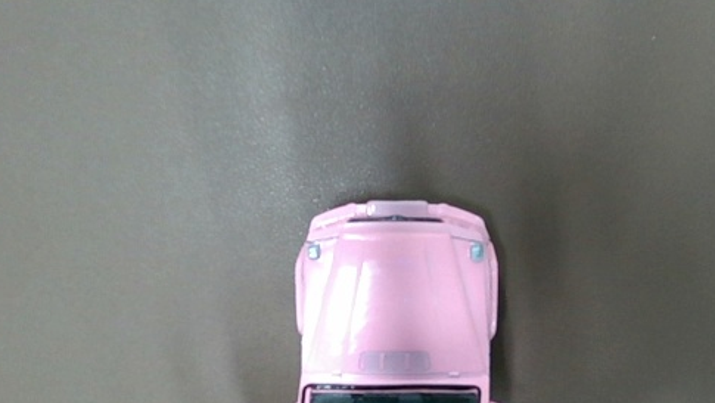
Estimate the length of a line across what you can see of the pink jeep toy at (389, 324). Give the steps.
Physical size ≈ 4.7 cm
Edge pixels: (298, 324), (496, 324)
Apparent size = 496 - 298 = 198 px
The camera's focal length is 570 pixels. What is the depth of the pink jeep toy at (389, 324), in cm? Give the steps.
Depth = focal length * physical size / apparent size = 570 * 4.7 / 198 = 13.5 cm
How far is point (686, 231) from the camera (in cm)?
15.9
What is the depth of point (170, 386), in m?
0.17
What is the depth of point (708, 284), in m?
0.16
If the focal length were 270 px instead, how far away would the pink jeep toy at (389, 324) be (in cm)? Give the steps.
Depth = focal length * physical size / apparent size = 270 * 4.7 / 198 = 6.4 cm
